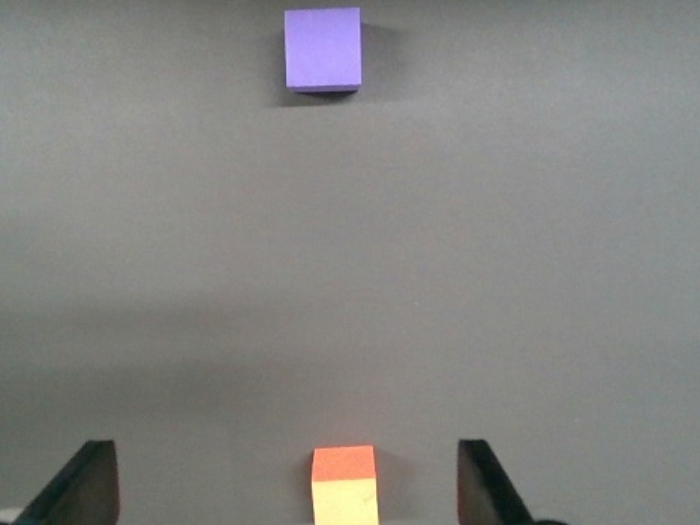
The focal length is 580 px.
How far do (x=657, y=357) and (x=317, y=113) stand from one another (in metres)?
0.406

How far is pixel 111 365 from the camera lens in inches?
22.78

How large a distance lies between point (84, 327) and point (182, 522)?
0.774 ft

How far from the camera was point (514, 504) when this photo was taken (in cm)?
12.1

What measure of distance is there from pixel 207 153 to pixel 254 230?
84 millimetres

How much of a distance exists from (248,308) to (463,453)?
439mm

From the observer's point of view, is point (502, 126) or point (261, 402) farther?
point (261, 402)

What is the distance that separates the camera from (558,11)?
519 mm

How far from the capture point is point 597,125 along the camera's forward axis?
0.539 m

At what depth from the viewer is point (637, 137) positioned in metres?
0.541

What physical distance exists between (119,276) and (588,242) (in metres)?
0.454

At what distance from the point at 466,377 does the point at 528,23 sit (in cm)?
33.5

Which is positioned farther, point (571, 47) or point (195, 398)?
point (195, 398)

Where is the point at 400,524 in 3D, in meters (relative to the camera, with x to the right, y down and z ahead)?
(0.053, 0.276, 0.618)

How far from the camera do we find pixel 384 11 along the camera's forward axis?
1.692 ft

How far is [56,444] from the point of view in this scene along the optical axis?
0.596 m

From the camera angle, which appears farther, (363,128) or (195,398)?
(195,398)

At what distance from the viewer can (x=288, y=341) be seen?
1.888ft

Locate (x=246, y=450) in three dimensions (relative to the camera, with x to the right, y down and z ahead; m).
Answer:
(-0.108, 0.196, 0.599)

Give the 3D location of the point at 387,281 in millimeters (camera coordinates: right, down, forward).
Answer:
(35, 18, 565)

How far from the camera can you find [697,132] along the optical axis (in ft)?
1.777
